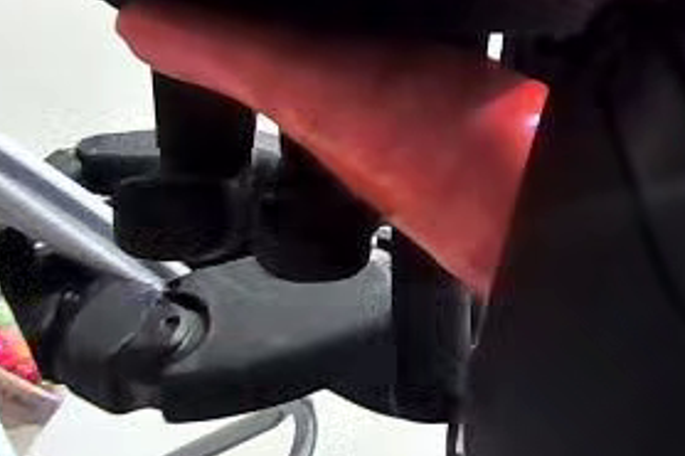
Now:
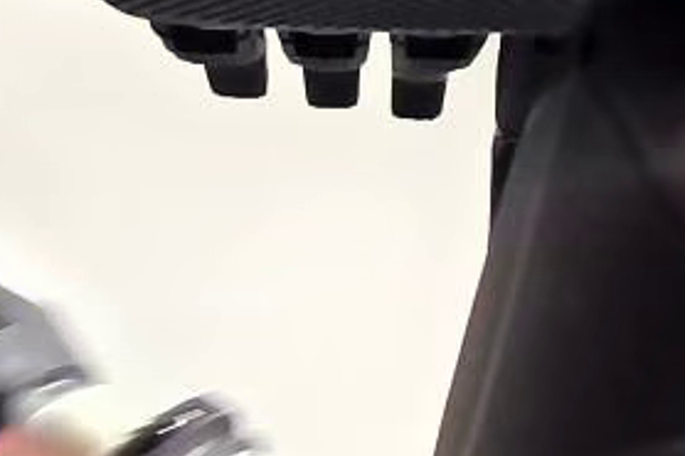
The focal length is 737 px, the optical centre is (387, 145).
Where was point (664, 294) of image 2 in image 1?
on the gripper
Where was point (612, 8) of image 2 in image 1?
on the gripper
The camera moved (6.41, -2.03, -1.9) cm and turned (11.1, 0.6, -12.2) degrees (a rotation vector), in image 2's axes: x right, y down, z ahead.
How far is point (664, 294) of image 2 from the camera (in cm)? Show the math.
Same point in image 1: it moves with the camera, so can't triangulate
Depth by eye ≈ 6.1 cm
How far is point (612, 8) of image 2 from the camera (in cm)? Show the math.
Same point in image 1: it moves with the camera, so can't triangulate
Depth by eye ≈ 6.9 cm
